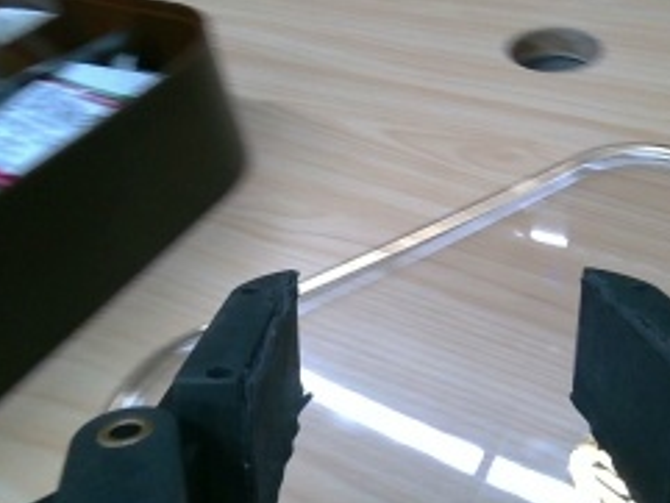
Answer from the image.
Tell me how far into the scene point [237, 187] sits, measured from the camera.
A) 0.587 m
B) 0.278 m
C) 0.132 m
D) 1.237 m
B

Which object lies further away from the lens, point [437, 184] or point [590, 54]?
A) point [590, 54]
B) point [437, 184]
A

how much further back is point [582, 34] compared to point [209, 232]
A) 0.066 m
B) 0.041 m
A

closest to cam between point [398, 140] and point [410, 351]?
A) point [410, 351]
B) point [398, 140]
A

